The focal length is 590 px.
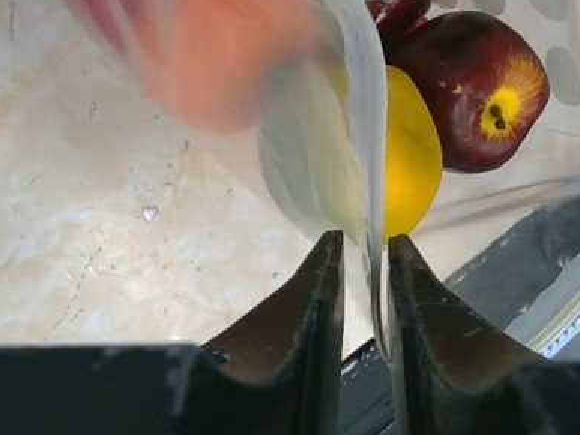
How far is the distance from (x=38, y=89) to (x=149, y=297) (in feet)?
0.430

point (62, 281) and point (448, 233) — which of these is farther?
point (448, 233)

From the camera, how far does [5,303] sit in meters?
0.333

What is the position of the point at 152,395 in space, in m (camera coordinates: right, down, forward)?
(-0.008, 0.010, 0.035)

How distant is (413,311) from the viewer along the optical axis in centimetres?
9.3

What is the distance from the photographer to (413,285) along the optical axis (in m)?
0.106

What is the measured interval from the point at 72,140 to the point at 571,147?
375 millimetres

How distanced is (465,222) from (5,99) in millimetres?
310

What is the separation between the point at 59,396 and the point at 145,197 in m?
0.320

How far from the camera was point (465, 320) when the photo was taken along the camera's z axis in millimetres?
89

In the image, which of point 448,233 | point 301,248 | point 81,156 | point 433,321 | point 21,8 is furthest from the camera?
point 448,233

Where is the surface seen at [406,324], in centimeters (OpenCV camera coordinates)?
(1.8, 1.7, 9.1)

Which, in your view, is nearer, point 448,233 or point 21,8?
point 21,8

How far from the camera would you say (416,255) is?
12.5 cm

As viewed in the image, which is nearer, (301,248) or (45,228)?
(45,228)

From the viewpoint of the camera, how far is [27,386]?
0.118ft

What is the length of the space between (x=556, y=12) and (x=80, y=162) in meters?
0.358

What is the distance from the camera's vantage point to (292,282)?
11.1cm

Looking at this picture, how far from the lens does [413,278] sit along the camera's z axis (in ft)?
0.359

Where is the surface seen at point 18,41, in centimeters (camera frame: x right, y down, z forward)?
(-13.6, -8.9, 30.7)

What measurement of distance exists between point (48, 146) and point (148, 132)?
5.1 centimetres

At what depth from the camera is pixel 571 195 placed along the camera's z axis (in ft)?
1.544

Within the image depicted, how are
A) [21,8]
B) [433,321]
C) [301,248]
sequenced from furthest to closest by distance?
[301,248], [21,8], [433,321]
